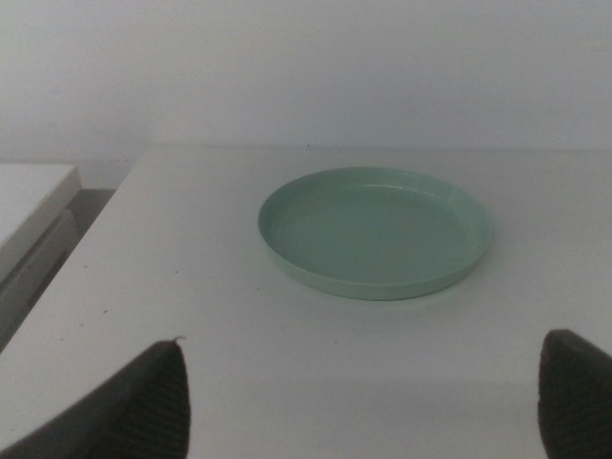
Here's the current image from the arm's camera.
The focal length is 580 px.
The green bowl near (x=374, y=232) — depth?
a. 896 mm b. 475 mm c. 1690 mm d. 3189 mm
b
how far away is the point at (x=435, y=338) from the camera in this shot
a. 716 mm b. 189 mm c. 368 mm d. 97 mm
c
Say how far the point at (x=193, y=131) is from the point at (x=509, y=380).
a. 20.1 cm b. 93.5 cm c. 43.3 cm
c
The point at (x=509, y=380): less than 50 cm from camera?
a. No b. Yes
b
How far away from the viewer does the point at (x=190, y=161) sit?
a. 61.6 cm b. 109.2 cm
a
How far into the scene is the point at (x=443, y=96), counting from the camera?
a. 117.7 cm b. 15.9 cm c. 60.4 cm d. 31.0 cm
c
